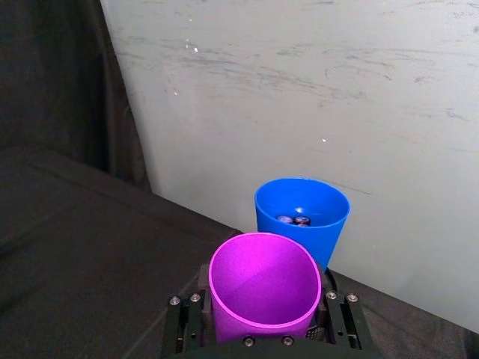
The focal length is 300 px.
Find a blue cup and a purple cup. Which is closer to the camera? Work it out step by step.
Blue cup: at (292, 197), depth ≈ 22.5 cm
Purple cup: at (265, 280), depth ≈ 16.5 cm
Compare the depths: 16.5 < 22.5
Closer to the camera: purple cup
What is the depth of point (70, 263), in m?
0.384
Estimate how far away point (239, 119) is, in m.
0.681
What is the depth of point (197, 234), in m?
0.428
